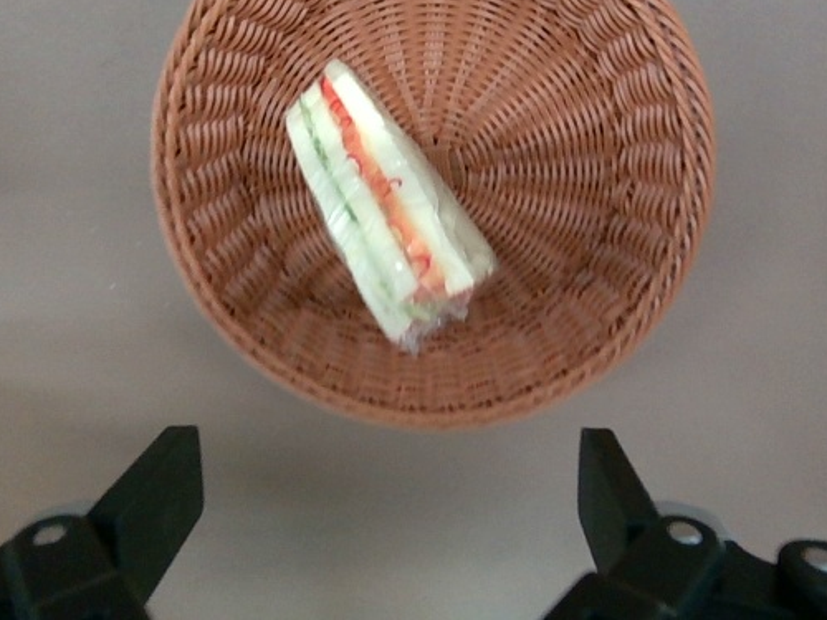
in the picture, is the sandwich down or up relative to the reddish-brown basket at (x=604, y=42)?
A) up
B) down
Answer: B
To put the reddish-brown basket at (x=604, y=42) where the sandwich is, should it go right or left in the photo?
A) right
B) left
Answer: B
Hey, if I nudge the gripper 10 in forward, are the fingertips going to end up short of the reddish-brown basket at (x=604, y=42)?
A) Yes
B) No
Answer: B
